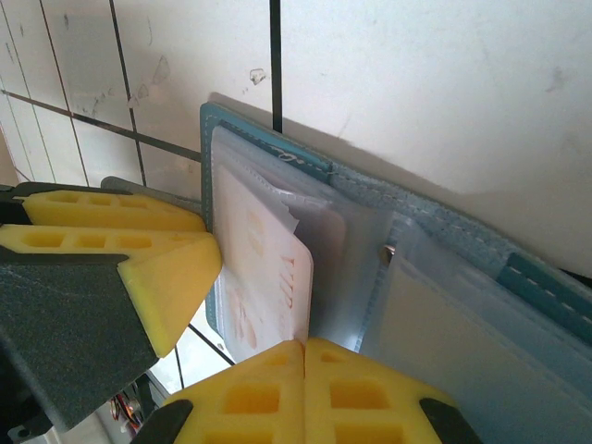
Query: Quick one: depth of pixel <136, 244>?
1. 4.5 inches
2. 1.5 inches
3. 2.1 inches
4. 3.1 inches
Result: 1
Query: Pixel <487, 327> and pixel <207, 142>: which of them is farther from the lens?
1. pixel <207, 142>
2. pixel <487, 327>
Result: 1
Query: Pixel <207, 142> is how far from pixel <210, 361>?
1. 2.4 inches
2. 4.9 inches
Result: 2
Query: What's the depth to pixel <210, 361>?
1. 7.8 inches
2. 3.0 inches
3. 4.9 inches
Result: 1
